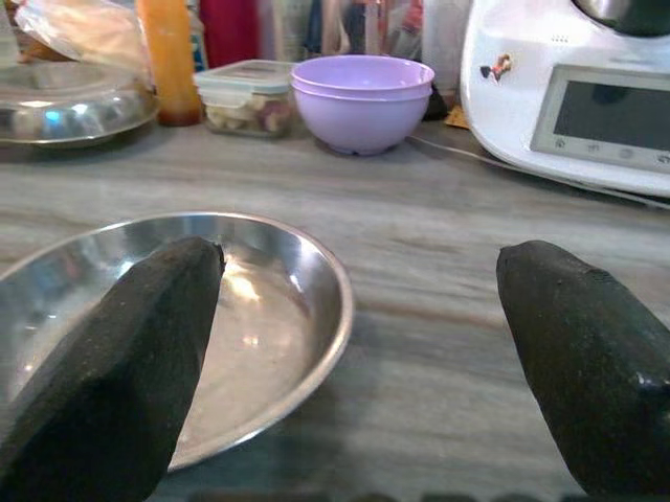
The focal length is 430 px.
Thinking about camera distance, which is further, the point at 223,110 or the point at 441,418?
the point at 223,110

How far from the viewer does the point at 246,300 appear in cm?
21.0

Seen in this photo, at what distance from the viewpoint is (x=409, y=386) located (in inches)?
7.14

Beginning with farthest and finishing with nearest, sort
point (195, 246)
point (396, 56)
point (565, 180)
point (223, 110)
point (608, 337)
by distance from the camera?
1. point (396, 56)
2. point (223, 110)
3. point (565, 180)
4. point (195, 246)
5. point (608, 337)

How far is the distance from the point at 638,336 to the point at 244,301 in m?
0.174

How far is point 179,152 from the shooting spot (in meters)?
0.422

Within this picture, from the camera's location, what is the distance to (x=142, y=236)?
0.745 ft

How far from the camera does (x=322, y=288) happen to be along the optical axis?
0.198 m

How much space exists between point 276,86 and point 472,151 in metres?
0.216

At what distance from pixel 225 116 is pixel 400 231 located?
26.3cm

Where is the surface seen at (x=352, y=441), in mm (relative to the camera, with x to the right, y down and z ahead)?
(7, 75, 158)

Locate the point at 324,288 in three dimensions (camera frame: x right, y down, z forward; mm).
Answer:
(-4, 21, 198)

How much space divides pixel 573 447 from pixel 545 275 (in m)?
0.030

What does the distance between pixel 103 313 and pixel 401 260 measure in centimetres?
21.5

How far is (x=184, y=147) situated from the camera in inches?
17.12

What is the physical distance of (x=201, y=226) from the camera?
0.768ft

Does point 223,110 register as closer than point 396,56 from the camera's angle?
Yes

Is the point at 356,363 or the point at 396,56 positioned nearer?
the point at 356,363

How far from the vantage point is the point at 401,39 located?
55.8 cm

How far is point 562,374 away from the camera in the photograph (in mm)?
73

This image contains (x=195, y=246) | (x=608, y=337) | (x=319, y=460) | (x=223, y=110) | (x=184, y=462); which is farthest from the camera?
(x=223, y=110)

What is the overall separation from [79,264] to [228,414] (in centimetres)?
11.4

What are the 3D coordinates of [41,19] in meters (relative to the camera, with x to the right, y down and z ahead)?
(-0.318, -0.245, 0.460)
